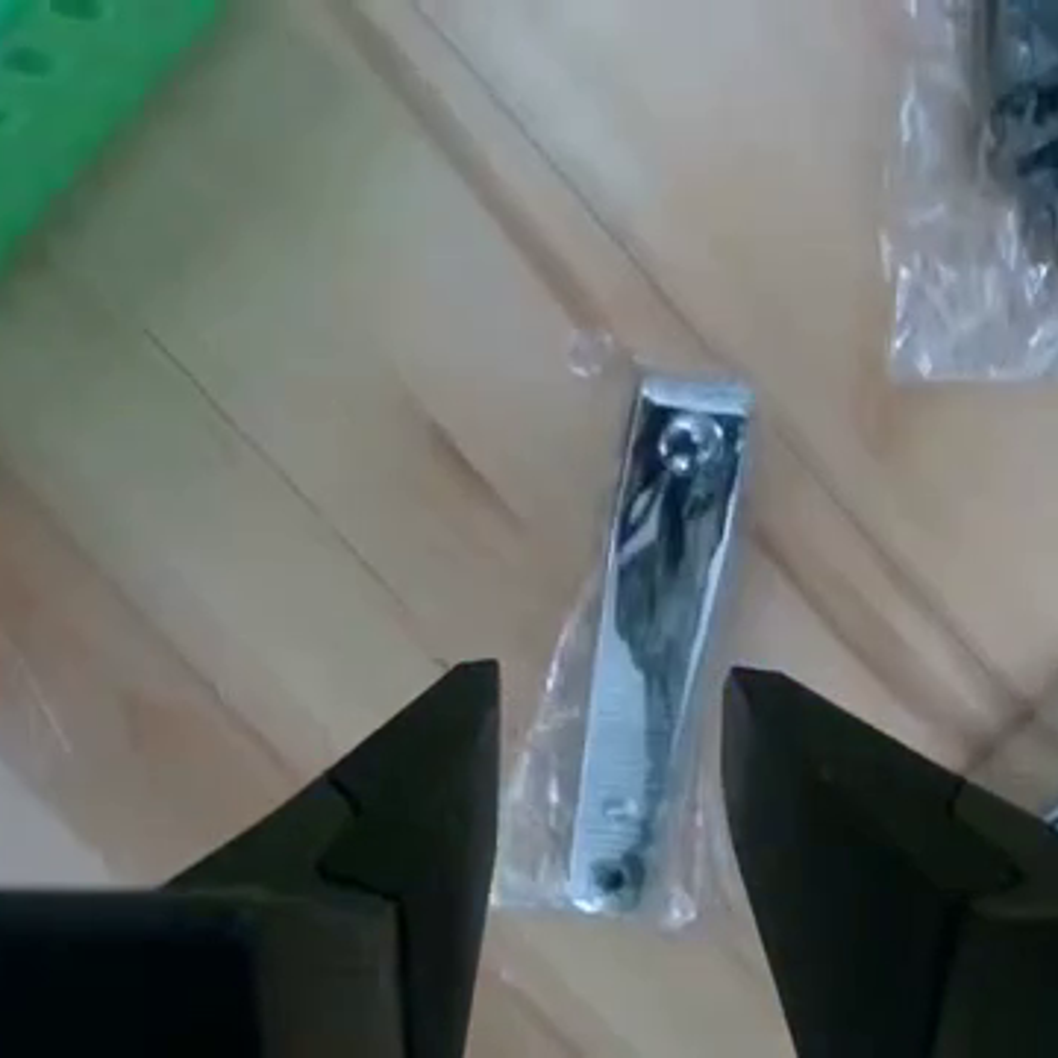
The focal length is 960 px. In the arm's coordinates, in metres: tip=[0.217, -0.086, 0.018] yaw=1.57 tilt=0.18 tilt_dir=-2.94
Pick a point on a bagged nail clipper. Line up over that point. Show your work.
Bagged nail clipper: at (645, 636)
Going straight down, the gripper lands at: (600, 627)
Gap right in the picture ≈ 0.007 m
Gap up in the picture ≈ -0.001 m
Picture right, in the arm's axes = (cos(yaw), sin(yaw)) = (cos(1.57), sin(1.57)) = (0.001, 1.000)
Picture up, in the arm's axes = (-sin(yaw), cos(yaw)) = (-1.000, 0.001)
Move = gap right × picture right + gap up × picture up = 0.007 × (0.001, 1.000) + (-0.001) × (-1.000, 0.001) = (0.001, 0.007) m
New position = tip + move = (0.217, -0.086) + (0.001, 0.007) = (0.218, -0.079) m
Length of the move = √(0.001² + 0.007²) = 0.007 m
Lined up already (within 0.02 m)? 0.007 < 0.02, so yes
